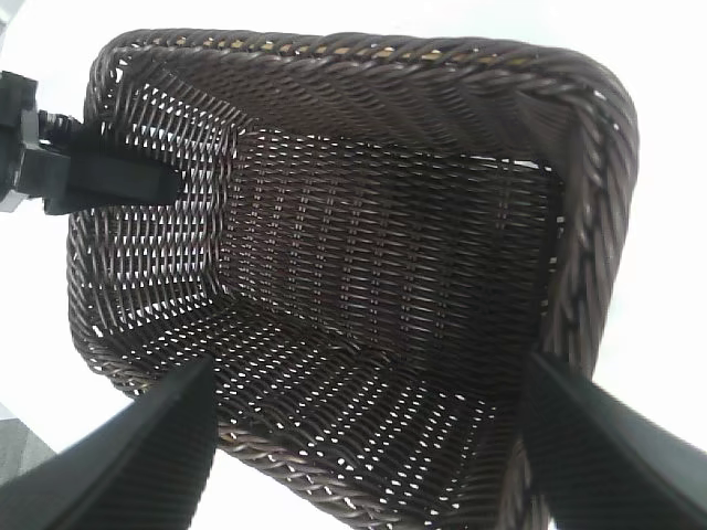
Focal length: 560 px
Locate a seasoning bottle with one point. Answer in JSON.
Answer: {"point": null}
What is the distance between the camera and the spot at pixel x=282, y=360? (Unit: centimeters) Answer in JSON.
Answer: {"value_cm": 32.2}
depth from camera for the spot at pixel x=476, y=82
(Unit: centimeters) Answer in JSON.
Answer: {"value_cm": 21.1}
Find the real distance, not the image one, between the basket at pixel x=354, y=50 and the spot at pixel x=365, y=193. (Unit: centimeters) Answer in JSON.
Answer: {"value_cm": 11.4}
